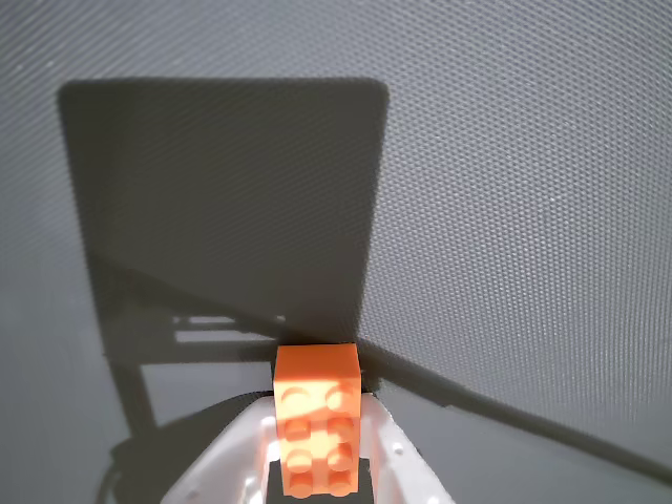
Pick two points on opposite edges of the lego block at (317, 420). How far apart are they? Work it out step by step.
True size ≈ 1.9 cm
Endpoints: (277, 422), (359, 419)
Size in pixels = sqrt((359 - 277)^2 + (422 - 419)^2) = 82 px
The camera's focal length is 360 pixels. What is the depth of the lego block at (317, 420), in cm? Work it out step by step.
Depth = focal length * true size / size in pixels = 360 * 1.9 / 82 = 8.3 cm
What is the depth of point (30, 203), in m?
0.077
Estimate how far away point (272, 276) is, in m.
0.083
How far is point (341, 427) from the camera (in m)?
0.085
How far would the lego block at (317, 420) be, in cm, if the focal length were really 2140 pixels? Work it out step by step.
Depth = focal length * true size / size in pixels = 2140 * 1.9 / 82 = 49.6 cm
